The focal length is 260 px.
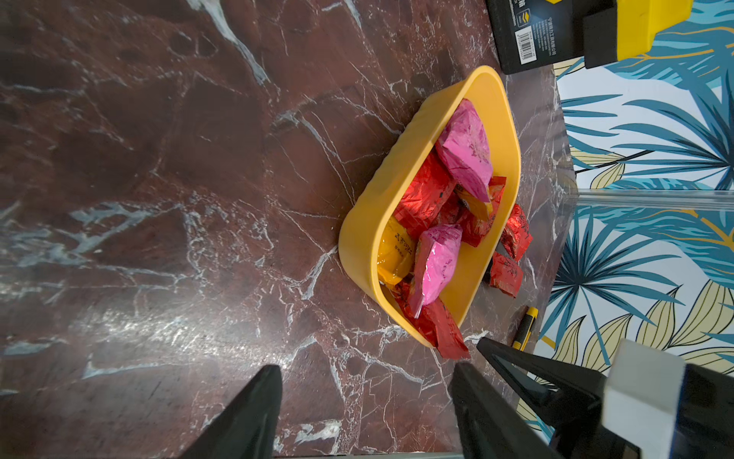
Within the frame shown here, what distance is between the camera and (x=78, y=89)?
0.414 ft

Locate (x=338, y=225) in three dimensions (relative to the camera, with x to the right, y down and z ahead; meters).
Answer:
(-0.025, -0.002, 0.234)

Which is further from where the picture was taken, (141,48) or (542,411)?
(542,411)

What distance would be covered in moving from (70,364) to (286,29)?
23.1 cm

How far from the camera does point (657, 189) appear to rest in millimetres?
704

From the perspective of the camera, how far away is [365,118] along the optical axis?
239 mm

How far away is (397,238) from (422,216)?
2.9 cm

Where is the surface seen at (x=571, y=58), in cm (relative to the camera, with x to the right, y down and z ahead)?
(26.1, -20.3, 32.5)

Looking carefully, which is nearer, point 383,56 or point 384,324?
point 383,56

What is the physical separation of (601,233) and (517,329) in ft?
1.481

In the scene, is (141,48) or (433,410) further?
(433,410)

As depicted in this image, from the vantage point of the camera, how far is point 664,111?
54.1 centimetres

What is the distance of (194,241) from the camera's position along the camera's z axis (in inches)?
6.51

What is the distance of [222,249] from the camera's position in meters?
0.176

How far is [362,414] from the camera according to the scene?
287mm

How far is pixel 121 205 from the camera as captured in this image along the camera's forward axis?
0.464ft

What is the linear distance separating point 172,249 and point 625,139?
91.1 cm

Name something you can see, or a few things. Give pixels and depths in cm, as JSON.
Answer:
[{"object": "black label", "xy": [525, 37], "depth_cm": 33.7}]
